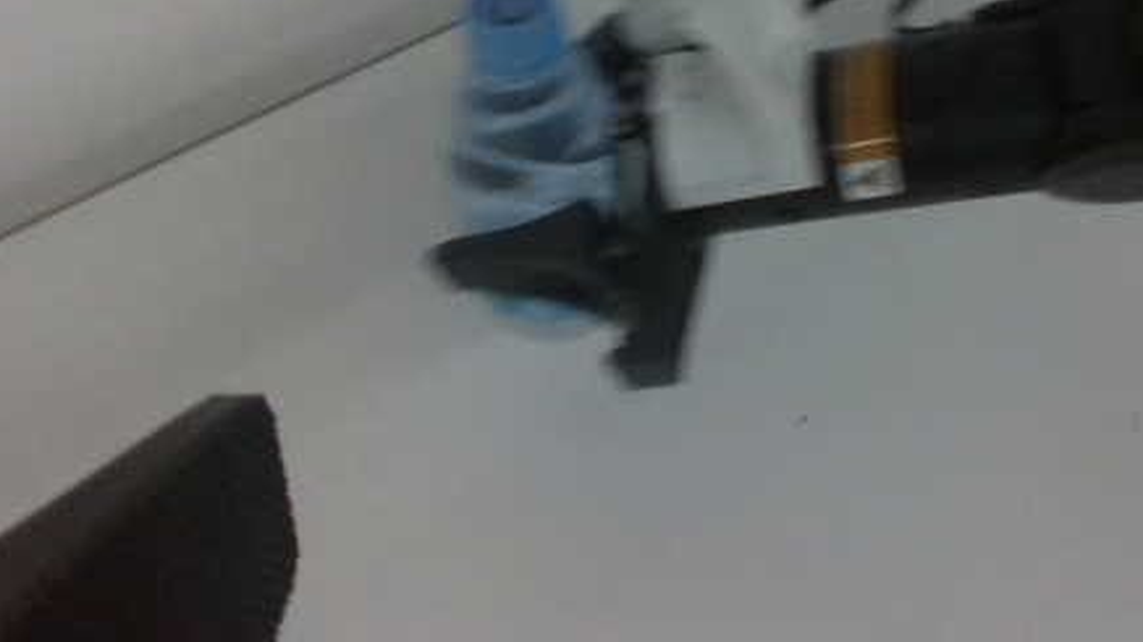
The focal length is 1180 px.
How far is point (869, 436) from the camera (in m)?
0.507
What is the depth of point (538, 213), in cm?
41.1
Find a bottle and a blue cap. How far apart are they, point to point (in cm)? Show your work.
Bottle: at (536, 103), depth ~ 39.9 cm
Blue cap: at (512, 9), depth ~ 39.7 cm
Gap in the image plane ~ 3.2 cm
Depth gap = 39.9 - 39.7 = 0.2 cm
Straight-line distance = sqrt(gap in the image plane**2 + depth gap**2) = sqrt(3.2**2 + 0.2**2) = 3.2 cm
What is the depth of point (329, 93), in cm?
61.6
